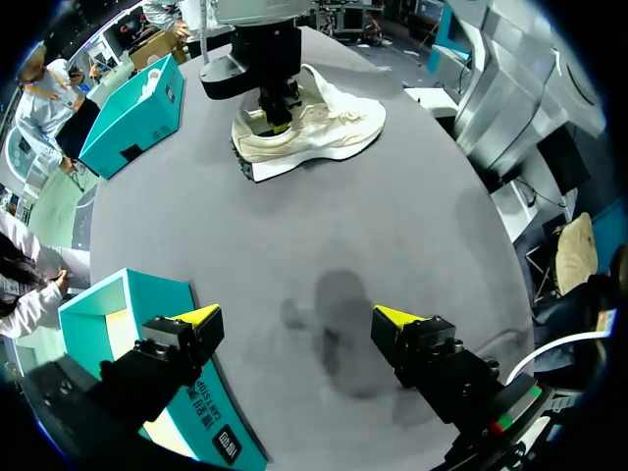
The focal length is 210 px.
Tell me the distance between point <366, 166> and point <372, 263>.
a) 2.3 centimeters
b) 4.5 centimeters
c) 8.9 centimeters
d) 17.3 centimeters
d
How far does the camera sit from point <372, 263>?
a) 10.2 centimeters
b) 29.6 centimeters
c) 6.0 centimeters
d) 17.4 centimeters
b
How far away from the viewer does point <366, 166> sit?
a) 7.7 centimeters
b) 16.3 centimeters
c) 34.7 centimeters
c
